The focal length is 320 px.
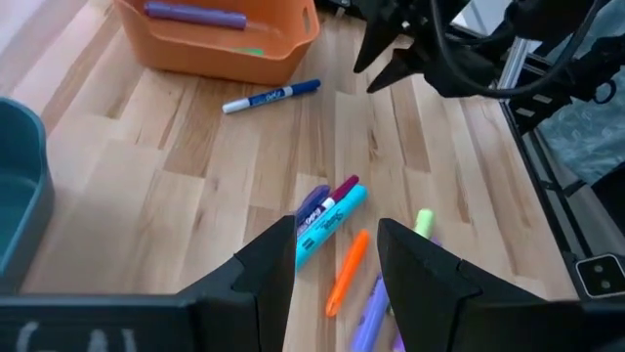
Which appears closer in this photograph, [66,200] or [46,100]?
[66,200]

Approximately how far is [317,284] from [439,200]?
0.195m

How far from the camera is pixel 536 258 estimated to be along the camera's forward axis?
0.389 m

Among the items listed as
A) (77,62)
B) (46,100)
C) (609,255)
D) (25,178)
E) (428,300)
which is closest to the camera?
(428,300)

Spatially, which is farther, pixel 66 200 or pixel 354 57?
pixel 354 57

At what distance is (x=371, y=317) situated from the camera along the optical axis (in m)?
0.266

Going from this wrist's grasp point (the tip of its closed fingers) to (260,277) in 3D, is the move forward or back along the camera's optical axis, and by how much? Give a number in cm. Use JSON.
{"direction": "back", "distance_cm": 4.5}

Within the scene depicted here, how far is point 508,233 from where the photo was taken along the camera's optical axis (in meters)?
0.396

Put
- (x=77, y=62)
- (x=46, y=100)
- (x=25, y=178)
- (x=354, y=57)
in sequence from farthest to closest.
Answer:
(x=354, y=57) → (x=77, y=62) → (x=46, y=100) → (x=25, y=178)

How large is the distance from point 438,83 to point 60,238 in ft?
1.083

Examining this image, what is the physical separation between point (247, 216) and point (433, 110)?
33.6cm

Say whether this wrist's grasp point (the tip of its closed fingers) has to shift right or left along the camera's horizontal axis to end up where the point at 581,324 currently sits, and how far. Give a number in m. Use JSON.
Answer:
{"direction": "right", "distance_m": 0.021}

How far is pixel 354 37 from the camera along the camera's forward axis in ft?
1.694

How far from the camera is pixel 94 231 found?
0.244m

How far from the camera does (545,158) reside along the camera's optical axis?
2.237 m

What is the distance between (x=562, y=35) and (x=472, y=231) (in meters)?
0.221

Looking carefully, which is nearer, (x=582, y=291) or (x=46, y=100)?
(x=46, y=100)

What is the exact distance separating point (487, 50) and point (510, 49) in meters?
0.039

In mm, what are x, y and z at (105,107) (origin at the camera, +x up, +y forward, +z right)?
(69, 303, -202)

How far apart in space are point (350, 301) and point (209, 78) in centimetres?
28.6

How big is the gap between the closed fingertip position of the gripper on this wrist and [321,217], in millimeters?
193

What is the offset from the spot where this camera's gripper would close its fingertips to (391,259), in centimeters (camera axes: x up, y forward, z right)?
(-0.5, -1.5, 1.3)

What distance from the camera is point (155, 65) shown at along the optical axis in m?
0.336

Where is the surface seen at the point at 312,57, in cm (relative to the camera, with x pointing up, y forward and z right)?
(17.4, 45.3, -0.4)

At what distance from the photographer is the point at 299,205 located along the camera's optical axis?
318 millimetres

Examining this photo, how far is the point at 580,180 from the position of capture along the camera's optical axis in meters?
2.078

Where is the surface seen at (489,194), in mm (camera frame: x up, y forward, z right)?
(-21, 424, 236)
